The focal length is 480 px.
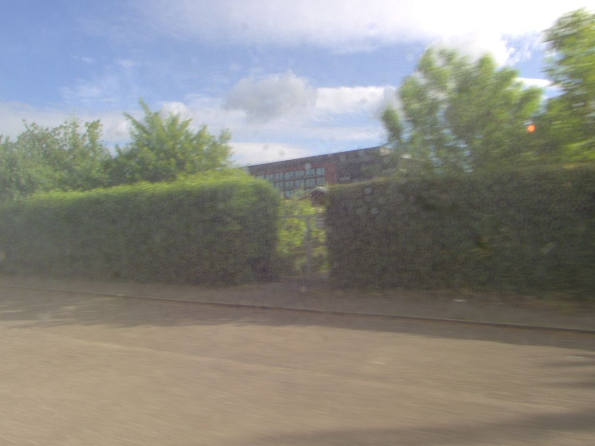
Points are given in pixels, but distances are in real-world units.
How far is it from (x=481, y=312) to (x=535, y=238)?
153 cm

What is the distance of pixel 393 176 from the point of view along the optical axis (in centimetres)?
1015

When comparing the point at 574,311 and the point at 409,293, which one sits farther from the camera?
the point at 409,293

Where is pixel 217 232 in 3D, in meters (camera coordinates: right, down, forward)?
(-1.77, 0.20, 10.50)

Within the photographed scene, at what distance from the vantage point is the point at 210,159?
16881mm

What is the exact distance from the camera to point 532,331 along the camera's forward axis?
6.06 metres

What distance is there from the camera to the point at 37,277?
14.8 meters

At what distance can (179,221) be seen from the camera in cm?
1117

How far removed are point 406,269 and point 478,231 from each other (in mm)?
1402

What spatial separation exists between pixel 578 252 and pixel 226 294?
634cm

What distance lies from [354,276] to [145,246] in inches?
218

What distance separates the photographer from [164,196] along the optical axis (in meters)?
11.4

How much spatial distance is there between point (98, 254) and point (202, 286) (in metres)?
3.71

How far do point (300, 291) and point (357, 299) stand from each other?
5.98 ft

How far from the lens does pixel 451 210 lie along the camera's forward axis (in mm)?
8259

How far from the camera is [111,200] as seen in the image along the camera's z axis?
40.4 ft

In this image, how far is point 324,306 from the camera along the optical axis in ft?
27.1

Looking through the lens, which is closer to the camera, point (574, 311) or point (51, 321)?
point (574, 311)

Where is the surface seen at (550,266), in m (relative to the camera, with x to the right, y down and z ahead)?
(3.92, 0.65, 7.53)

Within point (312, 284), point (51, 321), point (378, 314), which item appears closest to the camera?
point (378, 314)

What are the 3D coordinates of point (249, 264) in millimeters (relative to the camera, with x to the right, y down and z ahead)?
(-1132, 945, 11375)

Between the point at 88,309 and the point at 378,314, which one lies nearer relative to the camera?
the point at 378,314

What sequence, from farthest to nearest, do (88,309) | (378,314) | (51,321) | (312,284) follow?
(312,284)
(88,309)
(51,321)
(378,314)
